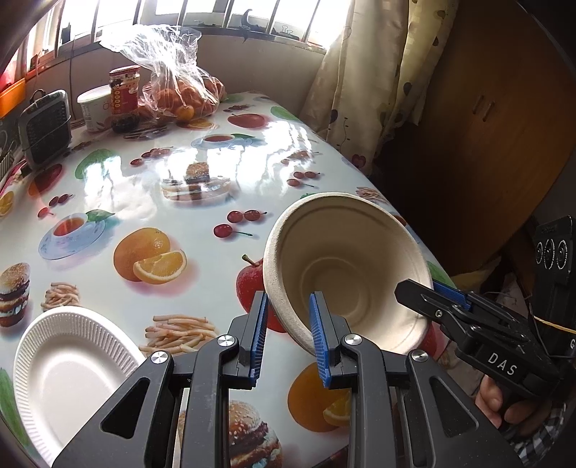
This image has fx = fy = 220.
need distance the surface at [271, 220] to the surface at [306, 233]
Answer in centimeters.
Somewhere around 10.2 cm.

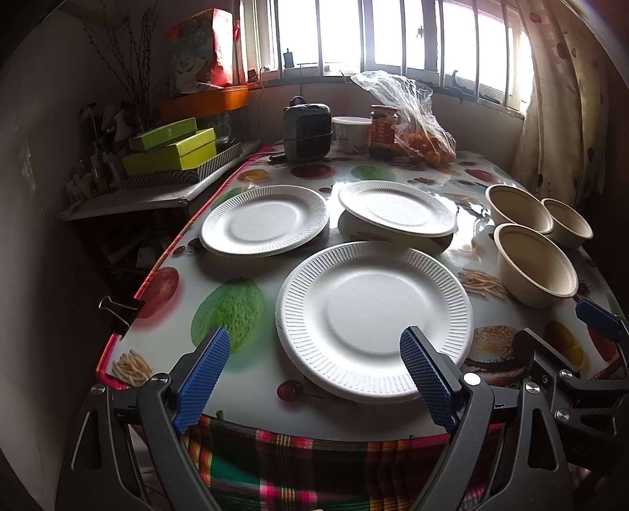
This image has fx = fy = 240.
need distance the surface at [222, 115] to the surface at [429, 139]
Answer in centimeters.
Somewhere around 58.8 cm.

